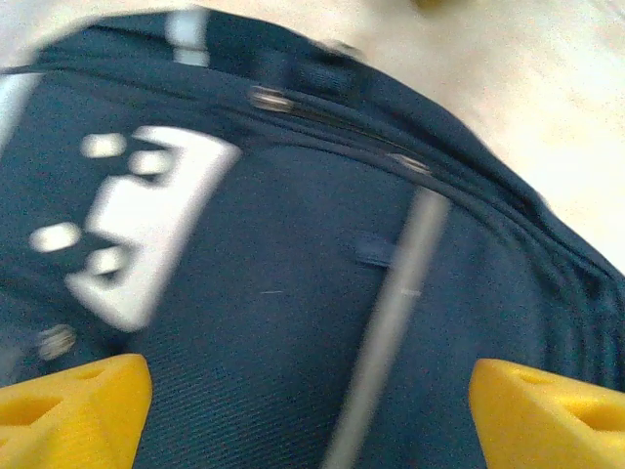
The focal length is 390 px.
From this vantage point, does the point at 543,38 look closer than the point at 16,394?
No

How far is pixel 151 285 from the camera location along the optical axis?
0.20 metres

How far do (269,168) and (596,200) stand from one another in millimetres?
176

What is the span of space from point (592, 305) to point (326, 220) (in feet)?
0.37

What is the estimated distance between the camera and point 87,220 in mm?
226

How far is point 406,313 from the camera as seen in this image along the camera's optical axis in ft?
0.50

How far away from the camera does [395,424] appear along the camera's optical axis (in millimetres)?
143

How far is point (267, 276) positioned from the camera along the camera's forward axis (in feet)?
0.58

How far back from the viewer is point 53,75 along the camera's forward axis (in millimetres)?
248

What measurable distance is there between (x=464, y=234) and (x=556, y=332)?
0.05 meters

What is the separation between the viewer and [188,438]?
0.550 feet

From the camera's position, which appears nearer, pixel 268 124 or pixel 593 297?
pixel 593 297

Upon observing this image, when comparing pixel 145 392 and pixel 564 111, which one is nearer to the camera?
pixel 145 392

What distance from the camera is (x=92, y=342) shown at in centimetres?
20.2

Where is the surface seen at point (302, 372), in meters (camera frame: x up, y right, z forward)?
(-0.057, -0.002, 0.162)

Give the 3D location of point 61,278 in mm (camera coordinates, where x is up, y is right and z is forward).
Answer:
(-24, -142, 220)

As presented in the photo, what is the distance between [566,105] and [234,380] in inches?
9.47
